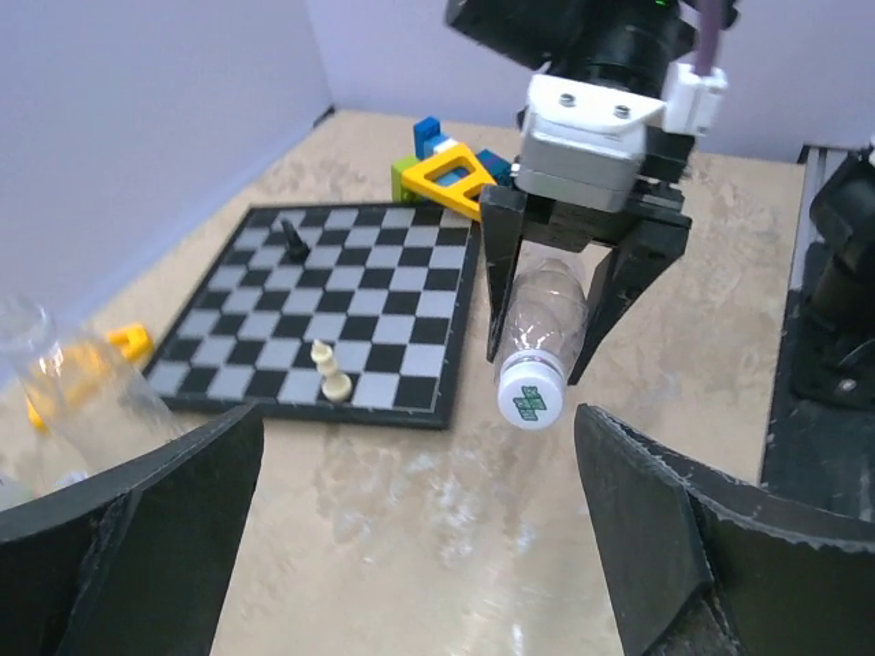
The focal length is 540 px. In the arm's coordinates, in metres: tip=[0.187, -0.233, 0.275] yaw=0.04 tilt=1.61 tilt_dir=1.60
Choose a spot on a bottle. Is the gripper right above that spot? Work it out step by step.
Bottle: at (548, 313)
Going straight down, the gripper lands at: (484, 654)
Offset right in the picture ≈ 0.053 m
Offset up in the picture ≈ 0.110 m
Picture right, in the arm's axes = (cos(yaw), sin(yaw)) = (cos(0.04), sin(0.04)) = (0.999, 0.040)
Picture up, in the arm's axes = (-sin(yaw), cos(yaw)) = (-0.040, 0.999)
Move = offset right × picture right + offset up × picture up = 0.053 × (0.999, 0.040) + 0.110 × (-0.040, 0.999) = (0.049, 0.112) m
New position = tip + move = (0.187, -0.233) + (0.049, 0.112) = (0.236, -0.121) m
Length of the move = √(0.049² + 0.112²) = 0.122 m
Lined up (within 0.02 m)? 0.122 ≥ 0.02, so no
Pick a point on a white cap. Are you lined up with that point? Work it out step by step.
White cap: at (529, 383)
Going straight down, the gripper lands at: (484, 654)
Offset right in the picture ≈ 0.037 m
Offset up in the picture ≈ 0.061 m
Picture right, in the arm's axes = (cos(yaw), sin(yaw)) = (cos(0.04), sin(0.04)) = (0.999, 0.040)
Picture up, in the arm's axes = (-sin(yaw), cos(yaw)) = (-0.040, 0.999)
Move = offset right × picture right + offset up × picture up = 0.037 × (0.999, 0.040) + 0.061 × (-0.040, 0.999) = (0.035, 0.062) m
New position = tip + move = (0.187, -0.233) + (0.035, 0.062) = (0.222, -0.171) m
Length of the move = √(0.035² + 0.062²) = 0.071 m
Lined up (within 0.02 m)? 0.071 ≥ 0.02, so no
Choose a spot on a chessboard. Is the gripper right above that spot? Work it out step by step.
Chessboard: at (380, 287)
Going straight down, the gripper lands at: (484, 654)
Offset right in the picture ≈ -0.087 m
Offset up in the picture ≈ 0.333 m
Picture right, in the arm's axes = (cos(yaw), sin(yaw)) = (cos(0.04), sin(0.04)) = (0.999, 0.040)
Picture up, in the arm's axes = (-sin(yaw), cos(yaw)) = (-0.040, 0.999)
Move = offset right × picture right + offset up × picture up = -0.087 × (0.999, 0.040) + 0.333 × (-0.040, 0.999) = (-0.100, 0.329) m
New position = tip + move = (0.187, -0.233) + (-0.100, 0.329) = (0.087, 0.096) m
Length of the move = √((-0.100)² + 0.329²) = 0.344 m
Lined up (within 0.02 m)? 0.344 ≥ 0.02, so no
